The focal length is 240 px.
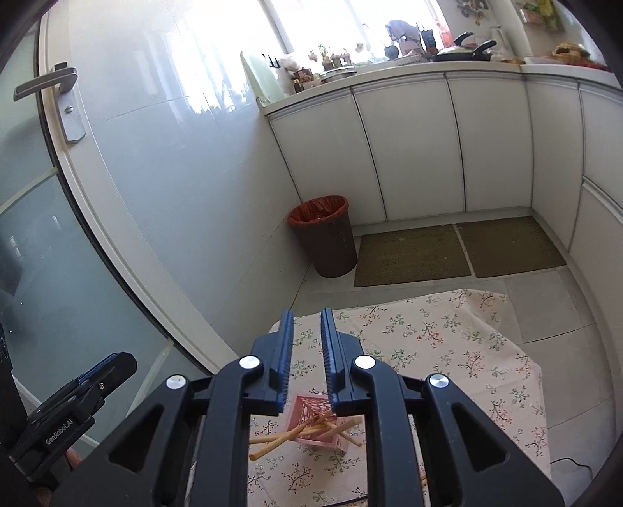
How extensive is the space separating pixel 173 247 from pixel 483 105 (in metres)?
1.212

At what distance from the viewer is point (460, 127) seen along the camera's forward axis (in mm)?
733

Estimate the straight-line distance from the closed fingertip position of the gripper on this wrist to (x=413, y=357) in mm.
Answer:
355

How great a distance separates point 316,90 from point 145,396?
110.6 cm

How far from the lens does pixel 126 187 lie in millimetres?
402

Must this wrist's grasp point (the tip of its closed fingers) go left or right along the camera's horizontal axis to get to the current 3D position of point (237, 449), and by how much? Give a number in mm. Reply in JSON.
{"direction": "left", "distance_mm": 19}

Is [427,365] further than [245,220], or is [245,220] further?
[245,220]

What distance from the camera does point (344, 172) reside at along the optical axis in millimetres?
1036

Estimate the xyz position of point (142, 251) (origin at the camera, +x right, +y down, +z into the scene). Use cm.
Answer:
(-28.0, -1.1, 33.8)

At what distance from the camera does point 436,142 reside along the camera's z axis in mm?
814

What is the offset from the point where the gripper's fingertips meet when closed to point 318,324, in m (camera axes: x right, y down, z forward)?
(0.025, 0.116, 0.409)

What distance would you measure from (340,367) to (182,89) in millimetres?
811

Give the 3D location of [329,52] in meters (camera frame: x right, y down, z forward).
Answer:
(0.139, -1.314, 1.109)

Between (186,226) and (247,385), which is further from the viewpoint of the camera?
(186,226)

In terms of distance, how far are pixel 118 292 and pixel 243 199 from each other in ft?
1.841

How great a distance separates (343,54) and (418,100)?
2.593 ft

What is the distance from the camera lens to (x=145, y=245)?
0.345 metres

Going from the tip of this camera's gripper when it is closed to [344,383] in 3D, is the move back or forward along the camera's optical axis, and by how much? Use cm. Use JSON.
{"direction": "back", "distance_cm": 5.8}

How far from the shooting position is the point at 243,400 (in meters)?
0.063

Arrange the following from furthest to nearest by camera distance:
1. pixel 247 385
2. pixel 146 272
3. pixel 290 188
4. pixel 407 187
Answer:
pixel 290 188
pixel 407 187
pixel 146 272
pixel 247 385

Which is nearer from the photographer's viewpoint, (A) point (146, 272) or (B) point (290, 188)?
(A) point (146, 272)

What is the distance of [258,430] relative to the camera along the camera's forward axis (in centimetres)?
36.5

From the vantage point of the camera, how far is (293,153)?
1.043m

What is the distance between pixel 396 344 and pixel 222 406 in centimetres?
43.3

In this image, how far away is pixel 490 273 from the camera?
0.744 m

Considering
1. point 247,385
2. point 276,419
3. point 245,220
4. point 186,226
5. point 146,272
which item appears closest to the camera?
point 247,385

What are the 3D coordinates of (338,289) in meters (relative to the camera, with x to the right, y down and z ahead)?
(0.133, 0.132, 1.009)
